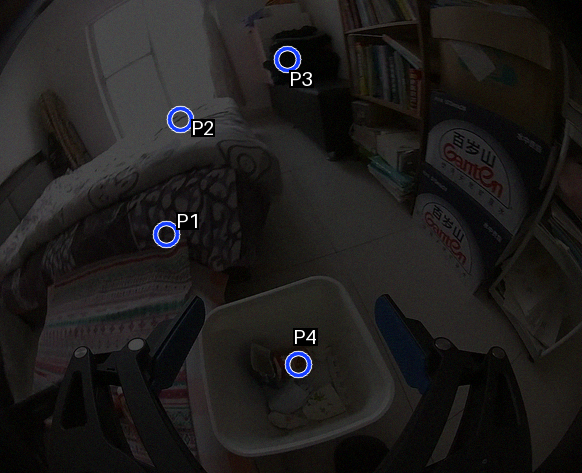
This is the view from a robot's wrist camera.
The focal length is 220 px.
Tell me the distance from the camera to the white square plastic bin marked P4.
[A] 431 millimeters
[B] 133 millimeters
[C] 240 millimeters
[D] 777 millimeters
[A]
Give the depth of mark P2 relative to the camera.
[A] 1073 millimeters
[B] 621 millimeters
[A]
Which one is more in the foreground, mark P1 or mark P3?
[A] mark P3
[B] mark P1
[B]
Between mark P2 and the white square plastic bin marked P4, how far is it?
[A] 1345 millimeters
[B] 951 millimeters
[A]
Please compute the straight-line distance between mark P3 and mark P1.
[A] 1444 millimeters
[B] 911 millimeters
[A]
